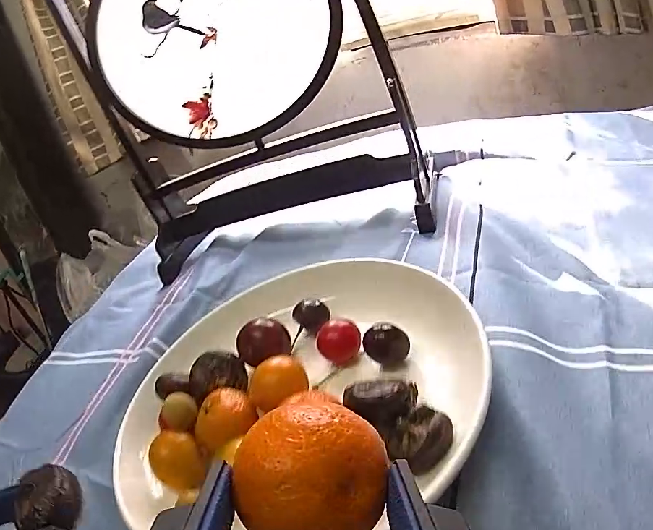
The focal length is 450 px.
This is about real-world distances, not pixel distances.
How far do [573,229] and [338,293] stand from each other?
21.8 centimetres

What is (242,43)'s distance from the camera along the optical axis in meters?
0.448

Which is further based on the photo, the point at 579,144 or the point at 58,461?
the point at 579,144

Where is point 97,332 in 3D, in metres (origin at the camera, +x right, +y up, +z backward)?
(-0.286, -0.074, -0.501)

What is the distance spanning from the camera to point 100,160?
1.170 meters

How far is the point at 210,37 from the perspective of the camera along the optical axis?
0.446m

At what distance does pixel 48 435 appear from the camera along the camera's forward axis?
0.367m

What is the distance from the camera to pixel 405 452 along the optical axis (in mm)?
201

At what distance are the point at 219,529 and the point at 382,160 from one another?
1.462 feet

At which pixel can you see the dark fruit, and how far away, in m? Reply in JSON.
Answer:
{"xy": [49, 497], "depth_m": 0.137}

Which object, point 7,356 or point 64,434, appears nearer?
point 64,434

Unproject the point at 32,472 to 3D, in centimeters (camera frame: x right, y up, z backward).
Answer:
(-13.3, -8.6, -15.2)

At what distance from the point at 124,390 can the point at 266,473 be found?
333 millimetres

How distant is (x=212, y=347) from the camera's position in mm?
357

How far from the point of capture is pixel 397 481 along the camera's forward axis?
99 millimetres

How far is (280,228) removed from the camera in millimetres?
549

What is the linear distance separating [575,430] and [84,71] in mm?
622

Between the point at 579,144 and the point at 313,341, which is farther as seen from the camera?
the point at 579,144
